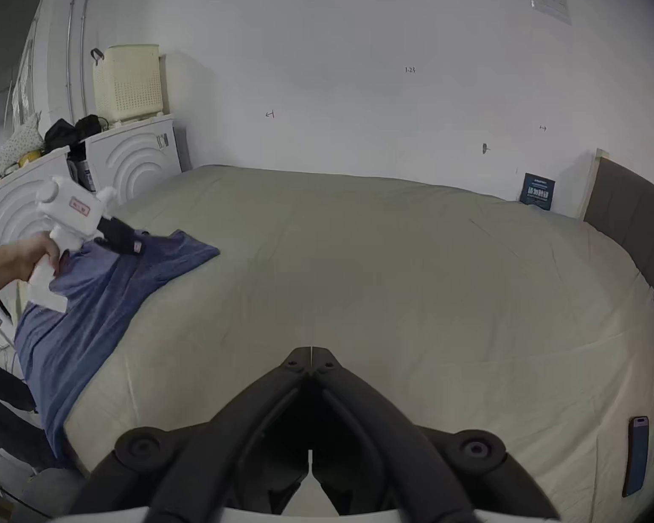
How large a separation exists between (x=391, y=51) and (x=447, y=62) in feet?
0.755

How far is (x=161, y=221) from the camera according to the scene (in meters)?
0.601

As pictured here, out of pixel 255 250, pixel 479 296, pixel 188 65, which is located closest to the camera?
pixel 479 296

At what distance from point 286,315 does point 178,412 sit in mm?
200

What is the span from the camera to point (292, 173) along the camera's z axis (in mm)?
985

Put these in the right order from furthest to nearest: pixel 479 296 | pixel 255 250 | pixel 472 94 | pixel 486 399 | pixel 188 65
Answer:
pixel 188 65
pixel 472 94
pixel 255 250
pixel 479 296
pixel 486 399

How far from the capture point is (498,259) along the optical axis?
0.454 metres

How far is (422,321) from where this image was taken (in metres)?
0.331

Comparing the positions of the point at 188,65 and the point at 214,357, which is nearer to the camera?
the point at 214,357

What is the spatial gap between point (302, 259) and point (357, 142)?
73.7cm

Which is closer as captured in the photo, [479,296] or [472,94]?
[479,296]

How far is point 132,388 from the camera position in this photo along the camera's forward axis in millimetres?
219

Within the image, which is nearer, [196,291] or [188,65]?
[196,291]

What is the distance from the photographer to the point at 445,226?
57.9cm

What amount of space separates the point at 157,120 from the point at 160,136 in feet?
0.315

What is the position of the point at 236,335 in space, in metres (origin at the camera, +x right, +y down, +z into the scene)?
(-0.124, 0.104, 0.310)

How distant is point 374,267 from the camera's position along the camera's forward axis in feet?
1.431

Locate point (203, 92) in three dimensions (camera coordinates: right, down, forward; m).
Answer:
(-0.675, -0.923, 0.992)

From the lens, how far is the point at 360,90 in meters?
0.825

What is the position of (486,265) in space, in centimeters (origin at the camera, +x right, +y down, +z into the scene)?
(33.5, 1.2, 43.9)

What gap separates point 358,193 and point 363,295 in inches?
18.86

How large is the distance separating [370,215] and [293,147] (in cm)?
66.2

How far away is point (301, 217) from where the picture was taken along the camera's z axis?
603 mm
